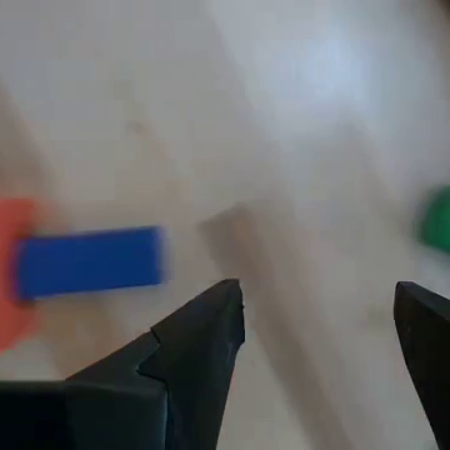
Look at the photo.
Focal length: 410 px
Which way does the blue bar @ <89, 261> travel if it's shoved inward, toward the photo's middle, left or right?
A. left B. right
B.
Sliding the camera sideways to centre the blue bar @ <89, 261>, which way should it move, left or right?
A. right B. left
B.
